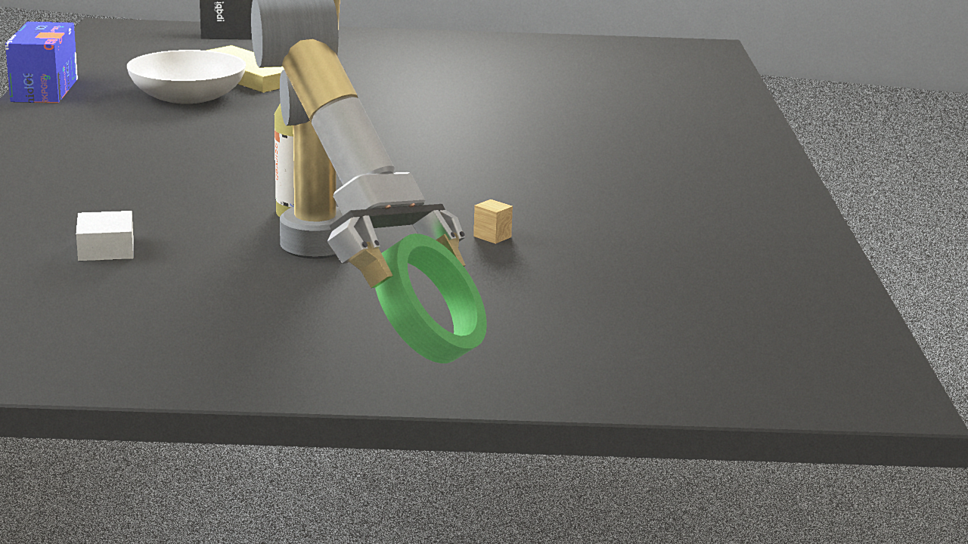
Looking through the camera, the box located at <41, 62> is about 1.99 m away.
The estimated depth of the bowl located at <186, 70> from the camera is 2.11 m.
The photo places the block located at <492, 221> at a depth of 1.60 m.
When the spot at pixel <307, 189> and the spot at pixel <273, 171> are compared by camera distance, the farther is the spot at pixel <273, 171>.
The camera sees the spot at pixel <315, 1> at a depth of 1.20 m.
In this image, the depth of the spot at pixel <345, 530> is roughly 2.51 m.
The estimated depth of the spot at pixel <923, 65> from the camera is 5.07 m.
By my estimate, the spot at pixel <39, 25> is 2.07 m from the camera.
